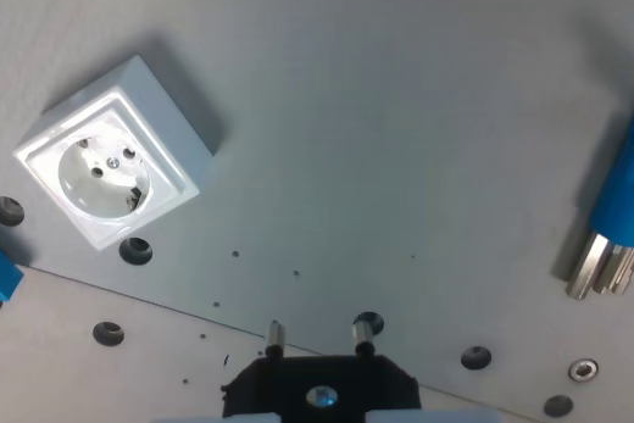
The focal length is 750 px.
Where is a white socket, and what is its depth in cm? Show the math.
Location: (116, 154)
Endpoints: (55, 202), (179, 111)
Size in pixels = √((179 − 55)² + (202 − 111)²) = 154 px
Actual size ≈ 7.2 cm
Distance = focal length × actual size ÷ size in pixels = 750 × 7.2 ÷ 154 = 35.1 cm
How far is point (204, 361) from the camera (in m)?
0.446
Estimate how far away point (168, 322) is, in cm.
43.3
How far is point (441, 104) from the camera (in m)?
0.372
